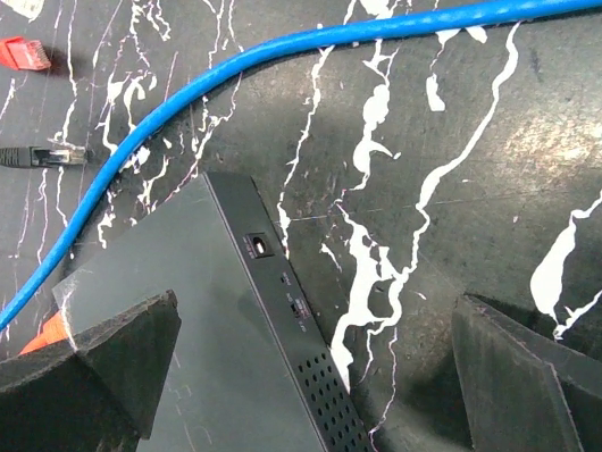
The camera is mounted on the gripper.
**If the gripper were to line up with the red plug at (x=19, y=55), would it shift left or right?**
left

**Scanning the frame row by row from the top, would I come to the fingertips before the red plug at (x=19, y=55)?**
no

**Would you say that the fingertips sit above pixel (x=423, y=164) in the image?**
no

